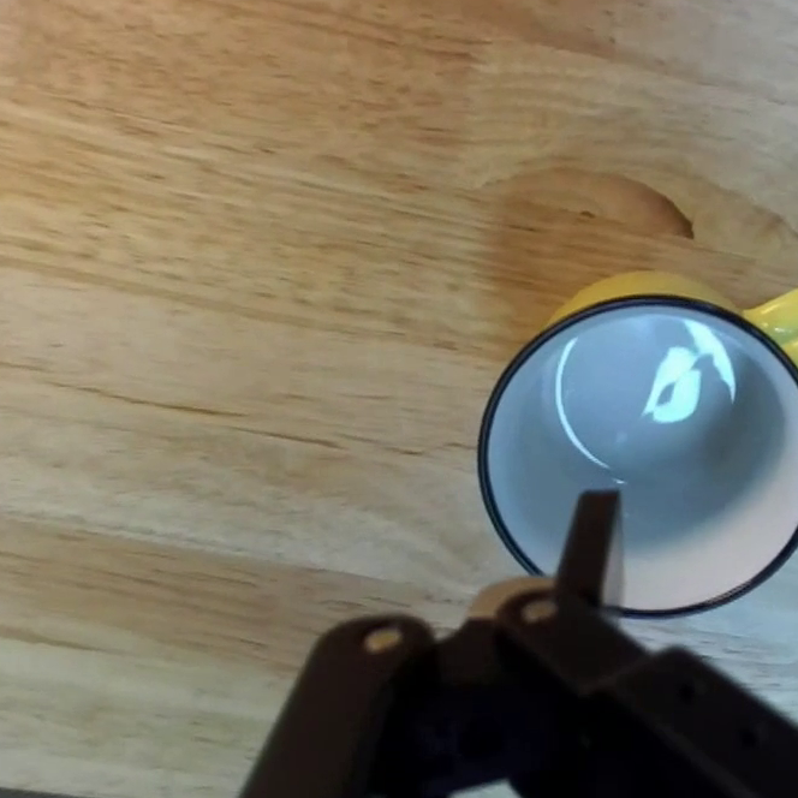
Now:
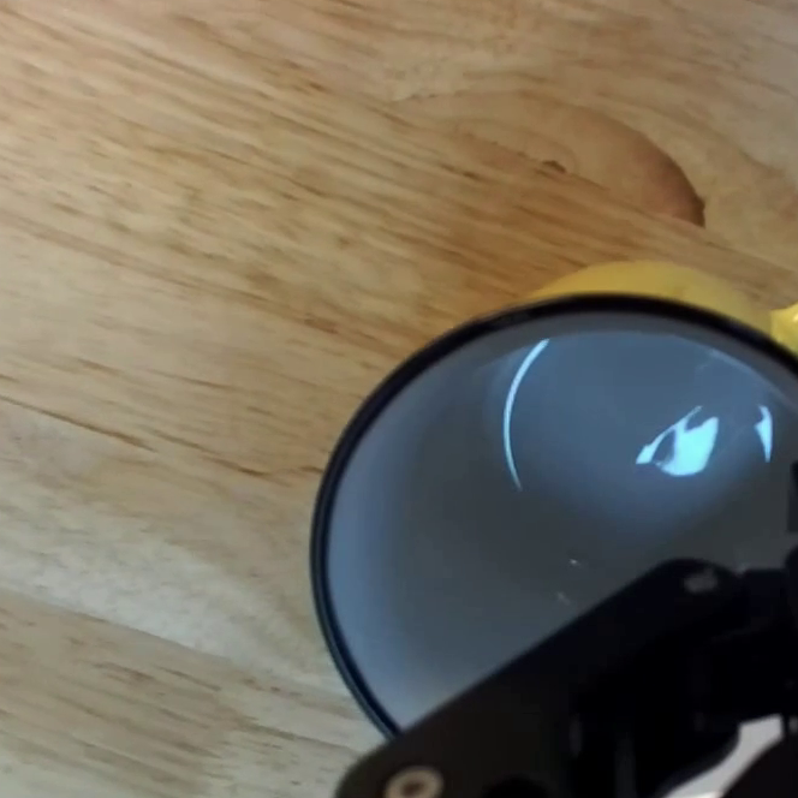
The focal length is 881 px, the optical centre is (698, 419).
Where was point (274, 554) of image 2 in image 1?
[434, 507]
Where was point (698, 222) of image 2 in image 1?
[689, 236]
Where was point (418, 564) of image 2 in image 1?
[551, 488]
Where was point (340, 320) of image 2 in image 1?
[457, 340]
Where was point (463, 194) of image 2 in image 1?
[528, 242]
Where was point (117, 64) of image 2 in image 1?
[286, 193]
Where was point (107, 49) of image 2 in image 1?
[278, 185]
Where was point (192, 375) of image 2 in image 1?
[363, 393]
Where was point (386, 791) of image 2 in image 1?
on the gripper
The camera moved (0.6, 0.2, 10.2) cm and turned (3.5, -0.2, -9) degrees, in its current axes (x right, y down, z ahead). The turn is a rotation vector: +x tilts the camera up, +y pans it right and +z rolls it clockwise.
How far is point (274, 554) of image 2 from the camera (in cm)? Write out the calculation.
In image 1: (434, 507)
Lens distortion: small
Without the rotation = (434, 507) rotated by (-3.5, 0.2, 9) degrees = (421, 519)
Shift in x = 421 − 274 = 147 px
Pixels from centre = 421 − 698 = -277 px
Depth = (focal length × move right − pixels from centre × move ahead) ÷ shift = (881 × 0.6 − (-277) × 10.2) ÷ 147 = (528.6 − (-2825.4)) ÷ 147 = 3354 ÷ 147 = 22.8 cm
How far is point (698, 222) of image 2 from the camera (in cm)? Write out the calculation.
In image 1: (689, 236)
Lens distortion: small
Without the rotation = (689, 236) rotated by (-3.5, 0.2, 9) degrees = (716, 292)
Shift in y = 292 − 222 = 70 px
Pixels from centre = 292 − 419 = -127 px
Depth = (focal length × move down − pixels from centre × move ahead) ÷ shift = (881 × 0.2 − (-127) × 10.2) ÷ 70 = (176.2 − (-1295.4)) ÷ 70 = 1471.6 ÷ 70 = 21.0 cm
